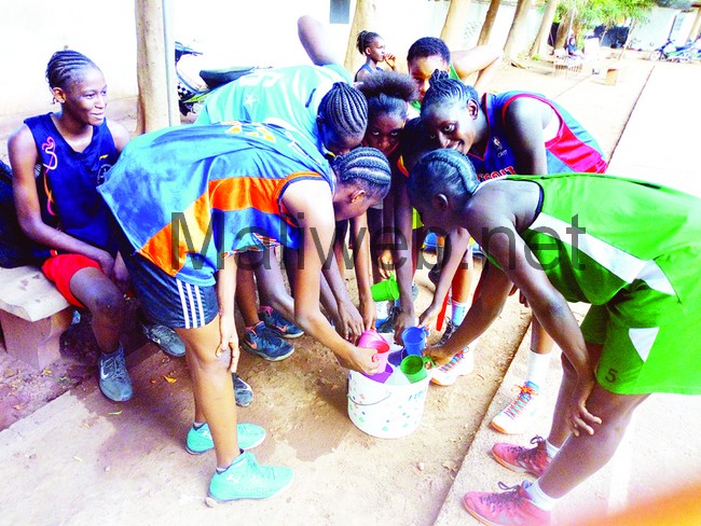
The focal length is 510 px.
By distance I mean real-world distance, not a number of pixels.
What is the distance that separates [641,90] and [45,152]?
14.3 meters

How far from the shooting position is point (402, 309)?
2.34 metres

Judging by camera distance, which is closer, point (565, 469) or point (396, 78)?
point (565, 469)

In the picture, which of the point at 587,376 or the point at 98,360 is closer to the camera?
the point at 587,376

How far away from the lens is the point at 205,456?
2.07 meters

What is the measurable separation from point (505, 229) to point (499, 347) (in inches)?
65.3

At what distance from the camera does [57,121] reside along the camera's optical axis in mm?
2191

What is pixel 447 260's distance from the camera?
2396mm

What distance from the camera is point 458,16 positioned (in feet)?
27.1

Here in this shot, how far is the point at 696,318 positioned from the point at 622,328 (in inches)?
6.9

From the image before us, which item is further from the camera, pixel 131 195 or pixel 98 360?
pixel 98 360

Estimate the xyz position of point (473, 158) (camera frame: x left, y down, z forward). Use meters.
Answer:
(-0.53, -0.45, 2.17)

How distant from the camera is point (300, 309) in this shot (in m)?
1.69

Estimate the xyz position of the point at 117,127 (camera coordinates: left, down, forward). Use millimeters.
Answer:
(1118, -648, 2430)

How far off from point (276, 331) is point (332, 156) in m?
1.20

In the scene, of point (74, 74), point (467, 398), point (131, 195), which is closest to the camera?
point (131, 195)

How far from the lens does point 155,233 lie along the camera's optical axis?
1.53 metres

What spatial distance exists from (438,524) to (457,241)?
1177 mm

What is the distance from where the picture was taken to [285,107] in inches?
85.8

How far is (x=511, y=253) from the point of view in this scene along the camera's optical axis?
1.43 m

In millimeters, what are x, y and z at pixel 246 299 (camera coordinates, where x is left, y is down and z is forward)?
(529, 184, 2578)

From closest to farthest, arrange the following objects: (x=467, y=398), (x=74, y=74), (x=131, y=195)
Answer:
(x=131, y=195)
(x=74, y=74)
(x=467, y=398)

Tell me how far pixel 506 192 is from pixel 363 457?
128 cm
